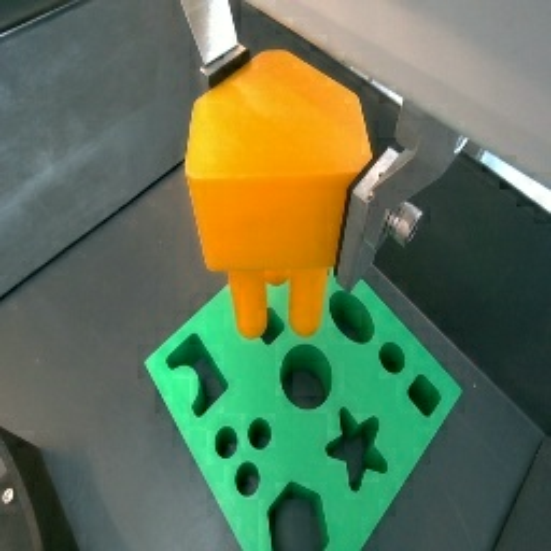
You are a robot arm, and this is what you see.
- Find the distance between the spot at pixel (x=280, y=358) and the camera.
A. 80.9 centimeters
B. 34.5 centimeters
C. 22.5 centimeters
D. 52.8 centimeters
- B
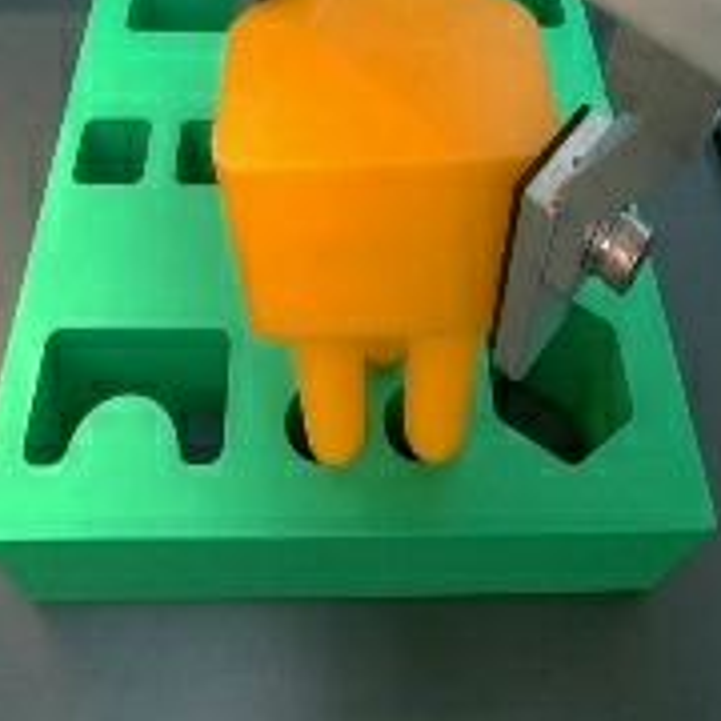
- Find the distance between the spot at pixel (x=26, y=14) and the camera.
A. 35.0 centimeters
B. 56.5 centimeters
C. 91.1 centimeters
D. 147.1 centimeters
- A
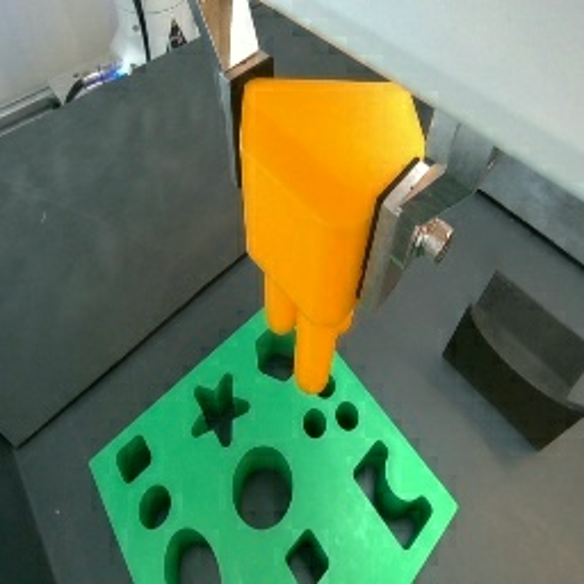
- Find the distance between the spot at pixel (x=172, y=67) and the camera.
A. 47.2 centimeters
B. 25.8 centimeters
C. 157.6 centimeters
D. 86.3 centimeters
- A
